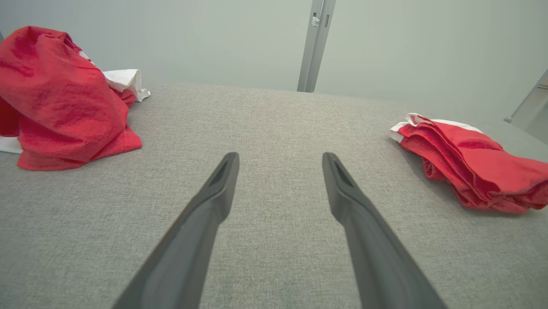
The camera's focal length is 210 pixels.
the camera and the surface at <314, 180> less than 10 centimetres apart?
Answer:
no
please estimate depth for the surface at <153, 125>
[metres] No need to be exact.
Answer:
~0.29 metres
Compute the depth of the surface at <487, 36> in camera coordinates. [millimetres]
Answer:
~699 millimetres
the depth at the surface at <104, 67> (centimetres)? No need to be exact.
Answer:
~69 centimetres
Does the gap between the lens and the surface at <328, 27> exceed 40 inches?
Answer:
no
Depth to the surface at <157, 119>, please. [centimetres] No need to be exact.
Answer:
~31 centimetres
